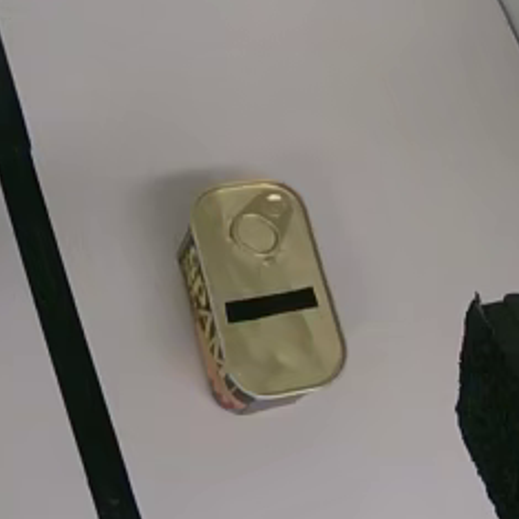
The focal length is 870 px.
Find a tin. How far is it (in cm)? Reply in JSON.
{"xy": [263, 292], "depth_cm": 38.8}
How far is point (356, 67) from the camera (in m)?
0.497
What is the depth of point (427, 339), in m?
0.447
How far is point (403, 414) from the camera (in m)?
0.430
